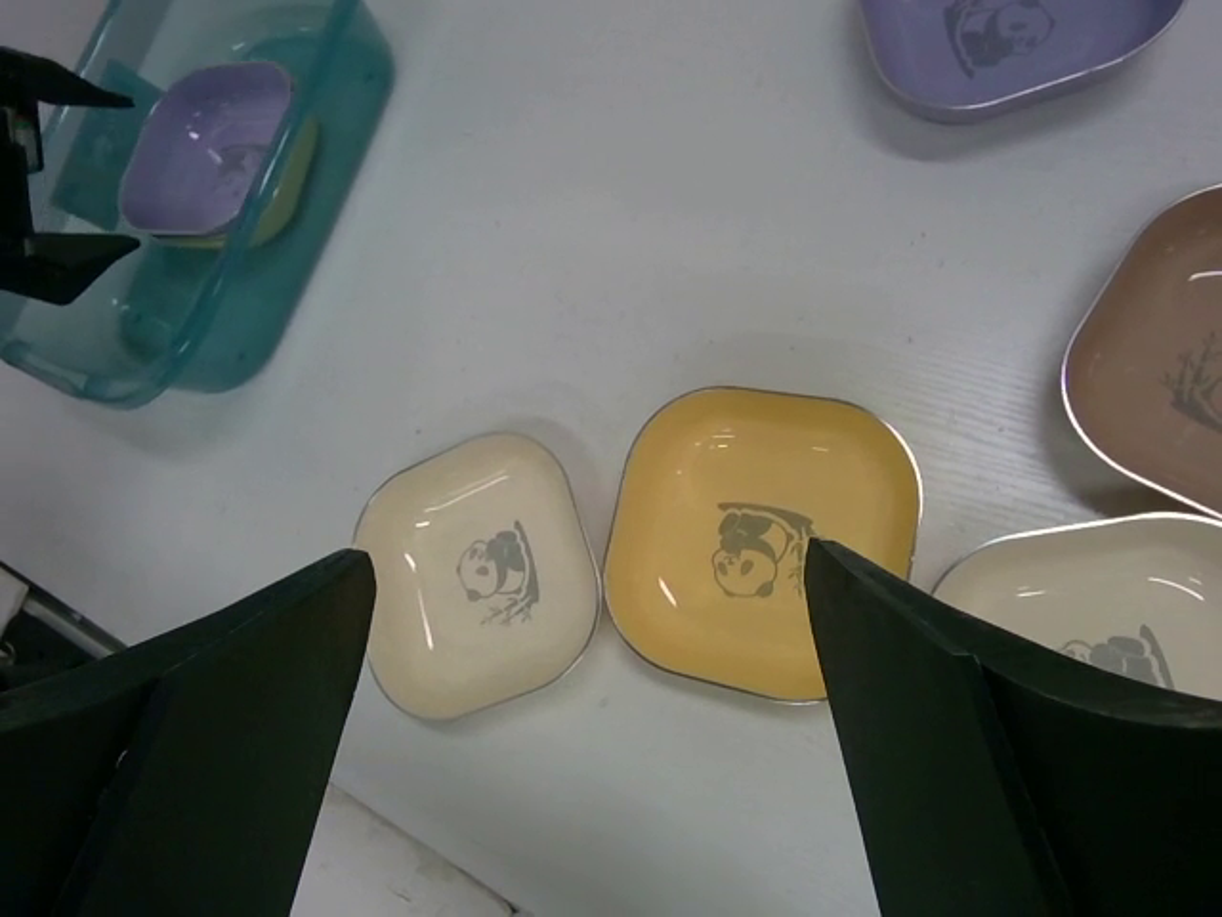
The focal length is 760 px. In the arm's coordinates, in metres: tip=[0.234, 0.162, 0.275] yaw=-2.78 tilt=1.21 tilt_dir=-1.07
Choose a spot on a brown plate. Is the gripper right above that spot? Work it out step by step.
Brown plate: at (1142, 362)
Going straight down, the gripper lands at: (785, 645)
Offset right in the image ≈ 0.173 m
Offset up in the image ≈ 0.120 m
Image right, in the arm's axes = (cos(yaw), sin(yaw)) = (cos(-2.78), sin(-2.78)) = (-0.935, -0.354)
Image up, in the arm's axes = (-sin(yaw), cos(yaw)) = (0.354, -0.935)
Move = offset right × image right + offset up × image up = 0.173 × (-0.935, -0.354) + 0.120 × (0.354, -0.935) = (-0.119, -0.173) m
Target = tip + move = (0.234, 0.162) + (-0.119, -0.173) = (0.115, -0.011) m
Length of the move = √((-0.119)² + (-0.173)²) = 0.210 m
Lined up (within 0.02 m)? 0.210 ≥ 0.02, so no
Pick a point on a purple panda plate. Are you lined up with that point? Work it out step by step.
Purple panda plate: at (961, 62)
Going straight down, the gripper lands at: (785, 645)
Offset right in the image ≈ 0.121 m
Offset up in the image ≈ 0.304 m
Image right, in the arm's axes = (cos(yaw), sin(yaw)) = (cos(-2.78), sin(-2.78)) = (-0.935, -0.354)
Image up, in the arm's axes = (-sin(yaw), cos(yaw)) = (0.354, -0.935)
Move = offset right × image right + offset up × image up = 0.121 × (-0.935, -0.354) + 0.304 × (0.354, -0.935) = (-0.006, -0.327) m
Target = tip + move = (0.234, 0.162) + (-0.006, -0.327) = (0.228, -0.165) m
Length of the move = √((-0.006)² + (-0.327)²) = 0.327 m
Lined up (within 0.02 m)? 0.327 ≥ 0.02, so no
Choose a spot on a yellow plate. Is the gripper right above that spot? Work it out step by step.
Yellow plate: at (739, 472)
Going straight down, the gripper lands at: (785, 645)
Offset right in the image ≈ -0.017 m
Offset up in the image ≈ 0.089 m
Image right, in the arm's axes = (cos(yaw), sin(yaw)) = (cos(-2.78), sin(-2.78)) = (-0.935, -0.354)
Image up, in the arm's axes = (-sin(yaw), cos(yaw)) = (0.354, -0.935)
Move = offset right × image right + offset up × image up = -0.017 × (-0.935, -0.354) + 0.089 × (0.354, -0.935) = (0.047, -0.077) m
Target = tip + move = (0.234, 0.162) + (0.047, -0.077) = (0.281, 0.085) m
Length of the move = √(0.047² + (-0.077)²) = 0.090 m
Lined up (within 0.02 m)? 0.090 ≥ 0.02, so no
